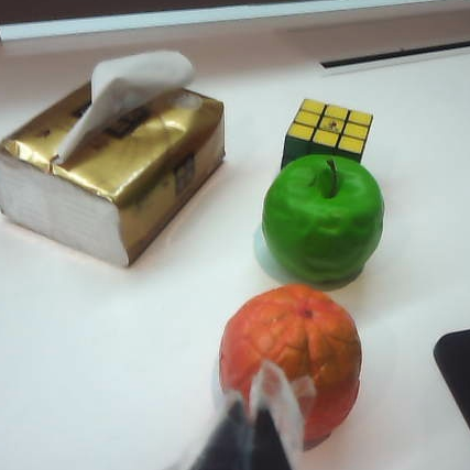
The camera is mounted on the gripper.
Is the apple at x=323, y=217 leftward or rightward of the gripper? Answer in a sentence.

With the gripper as reference, the apple at x=323, y=217 sits to the right.

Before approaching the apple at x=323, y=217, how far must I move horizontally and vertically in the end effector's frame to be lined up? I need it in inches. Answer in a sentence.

The sideways and vertical offset from the gripper's axis to the apple at x=323, y=217 is 0.9 in to the right and 2.3 in down.

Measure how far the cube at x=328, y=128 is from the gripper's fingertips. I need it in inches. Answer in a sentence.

The distance from the fingertips to the cube at x=328, y=128 is 11.7 in.

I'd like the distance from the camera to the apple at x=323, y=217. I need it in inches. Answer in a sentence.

Measured from the camera, the apple at x=323, y=217 is 11.4 in away.

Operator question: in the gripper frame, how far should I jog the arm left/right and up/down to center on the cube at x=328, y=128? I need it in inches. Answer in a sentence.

In the gripper's own frame, pointing the fingers straight at the cube at x=328, y=128 calls for a shift of 1.2 in to the right and 1.5 in down.

